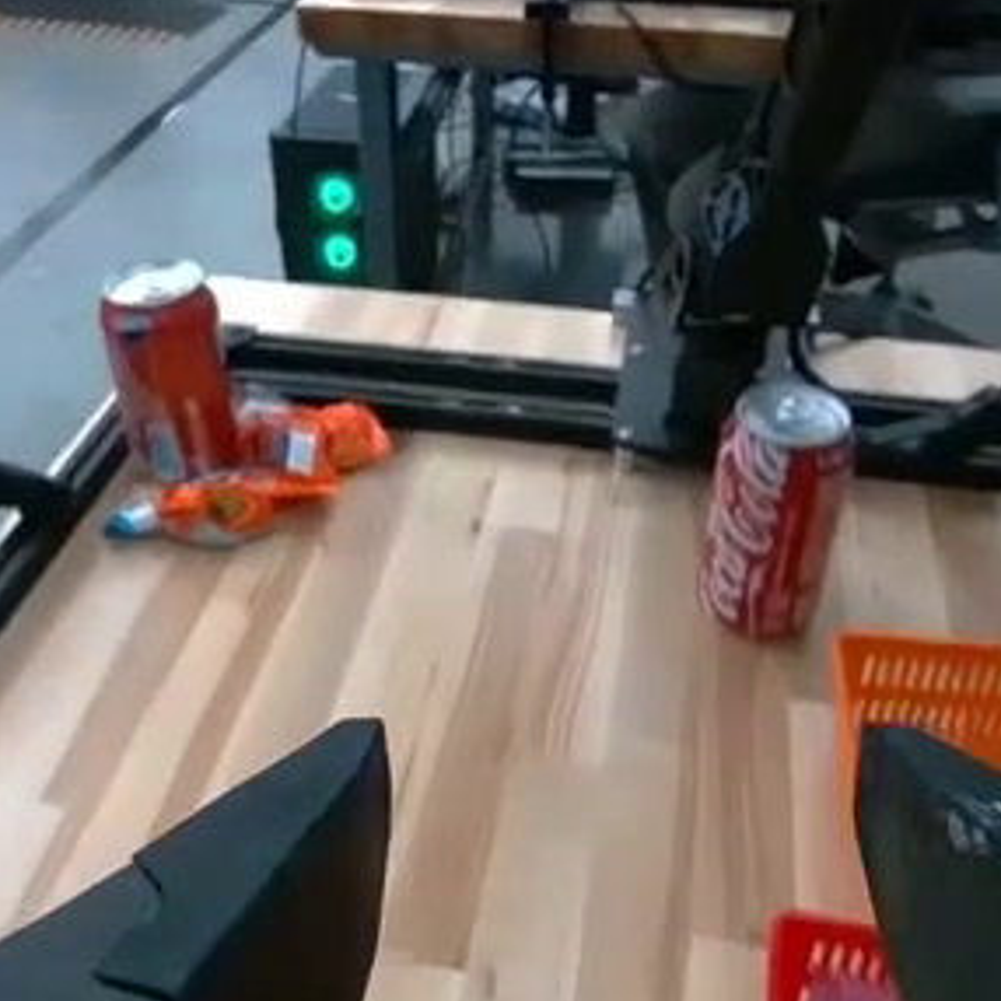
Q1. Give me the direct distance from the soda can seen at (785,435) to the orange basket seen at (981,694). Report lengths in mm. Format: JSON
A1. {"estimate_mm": 154}

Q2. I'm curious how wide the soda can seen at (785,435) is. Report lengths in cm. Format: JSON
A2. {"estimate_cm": 6.3}

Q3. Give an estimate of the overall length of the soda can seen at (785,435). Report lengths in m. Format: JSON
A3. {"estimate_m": 0.132}

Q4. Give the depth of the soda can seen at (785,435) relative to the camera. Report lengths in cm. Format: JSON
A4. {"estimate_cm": 53.3}

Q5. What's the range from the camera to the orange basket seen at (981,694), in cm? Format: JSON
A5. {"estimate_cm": 53.8}

